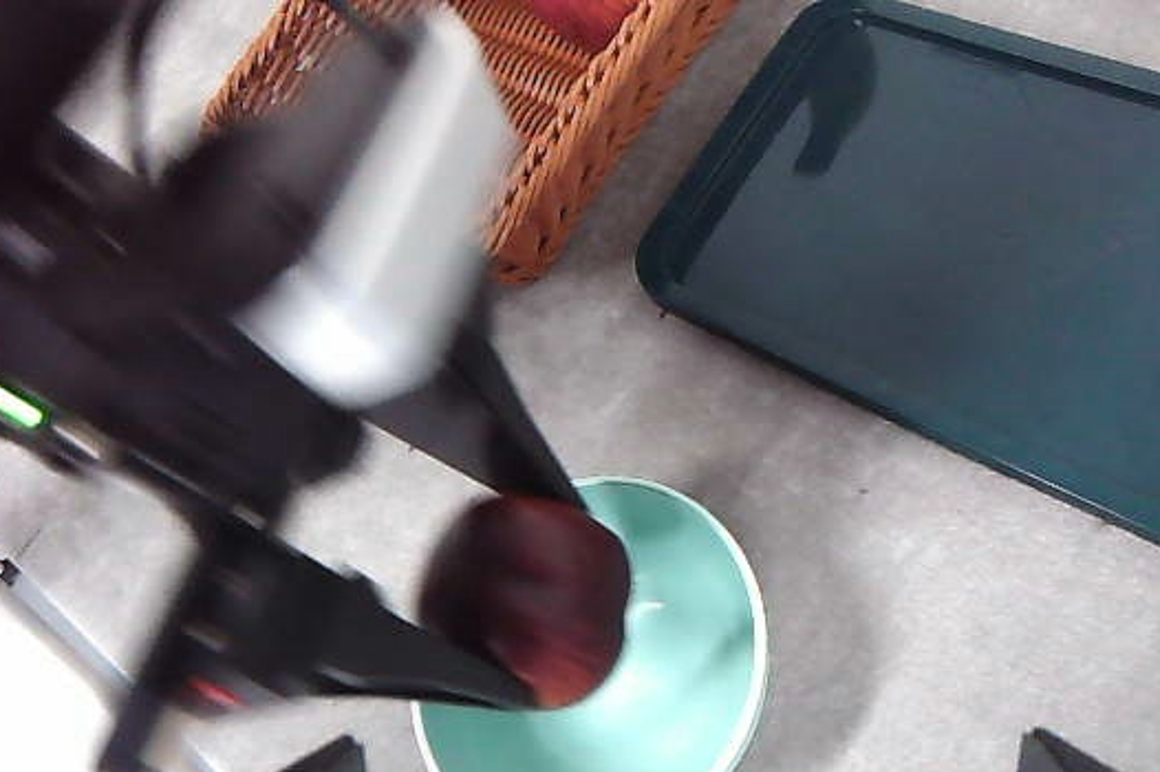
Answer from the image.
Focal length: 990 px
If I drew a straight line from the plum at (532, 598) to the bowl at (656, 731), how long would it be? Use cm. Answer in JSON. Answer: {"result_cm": 12.7}
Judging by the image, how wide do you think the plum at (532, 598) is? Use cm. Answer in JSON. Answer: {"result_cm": 5.3}
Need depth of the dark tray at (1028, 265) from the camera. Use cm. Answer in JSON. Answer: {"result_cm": 36.6}
